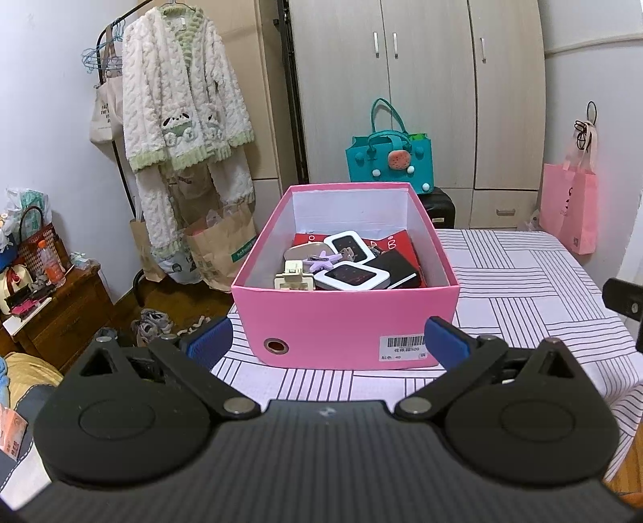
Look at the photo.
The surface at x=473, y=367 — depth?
71mm
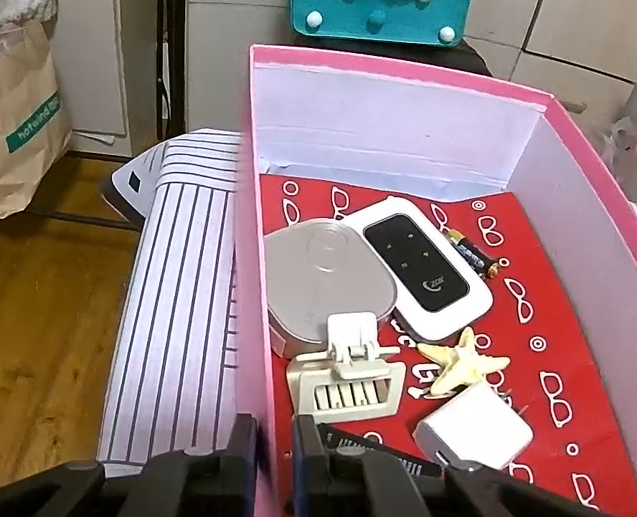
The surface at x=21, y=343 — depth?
952mm
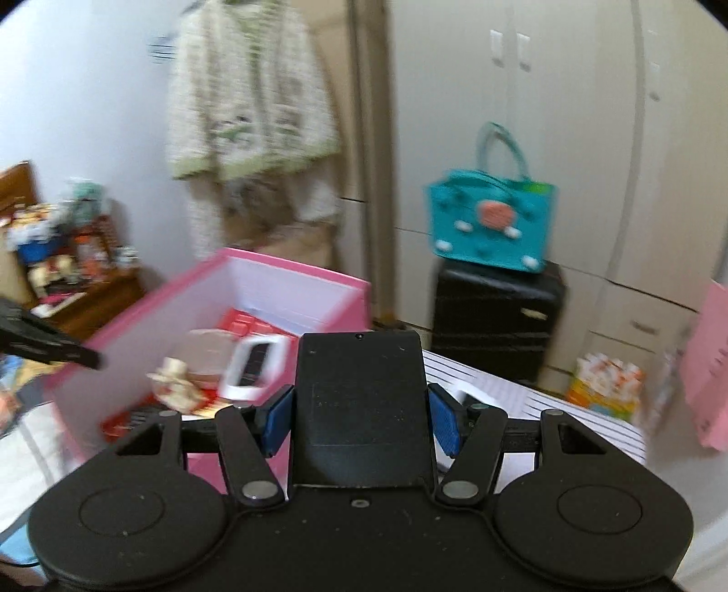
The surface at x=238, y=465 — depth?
64mm
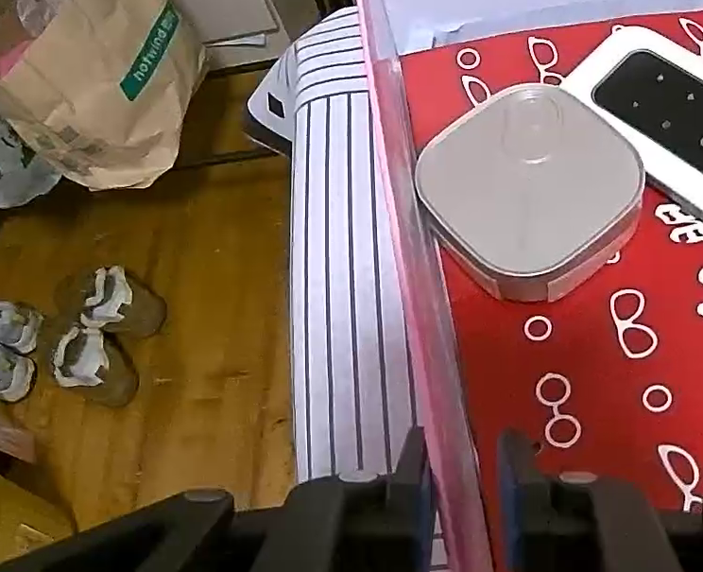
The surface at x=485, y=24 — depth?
302mm
